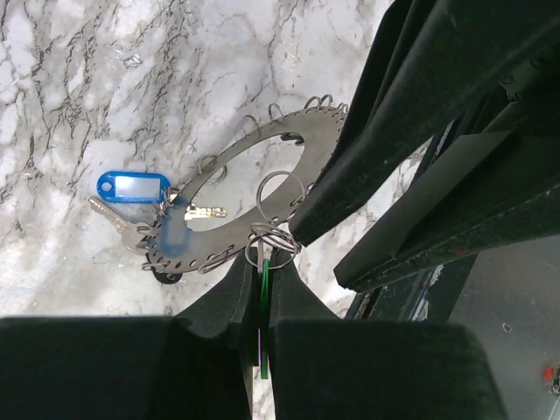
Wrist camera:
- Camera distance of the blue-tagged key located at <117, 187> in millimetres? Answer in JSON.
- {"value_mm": 239}
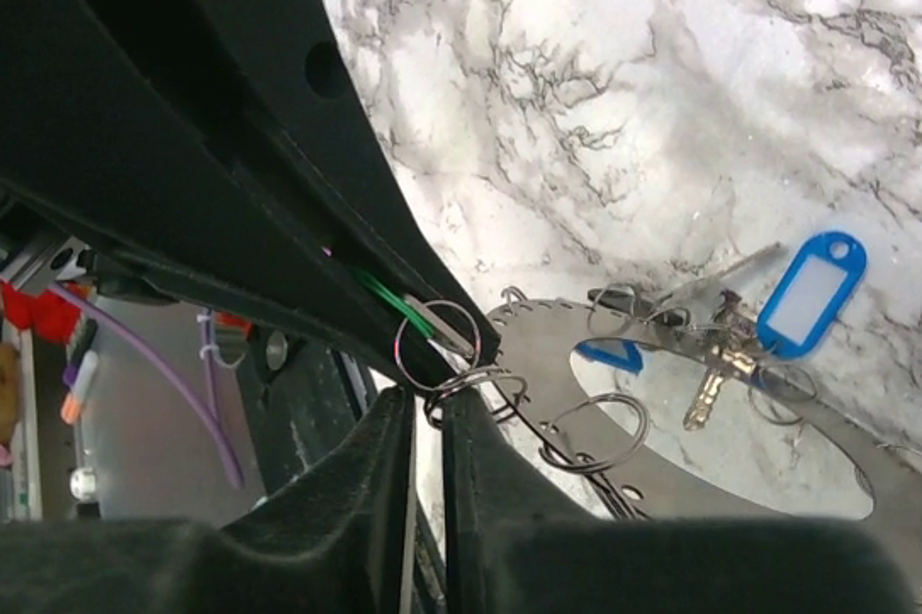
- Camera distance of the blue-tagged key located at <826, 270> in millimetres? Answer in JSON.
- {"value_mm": 234}
